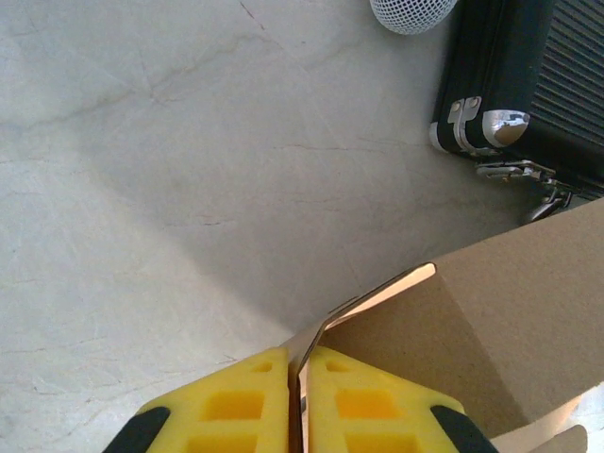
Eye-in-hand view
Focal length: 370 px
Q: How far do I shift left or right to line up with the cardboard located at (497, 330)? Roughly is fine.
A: 5 centimetres to the right
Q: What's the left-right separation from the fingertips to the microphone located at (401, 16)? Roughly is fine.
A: 6 centimetres to the right
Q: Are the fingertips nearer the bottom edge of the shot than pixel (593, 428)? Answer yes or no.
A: no
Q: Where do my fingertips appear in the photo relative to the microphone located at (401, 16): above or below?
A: below
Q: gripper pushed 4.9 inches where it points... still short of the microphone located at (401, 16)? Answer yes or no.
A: yes
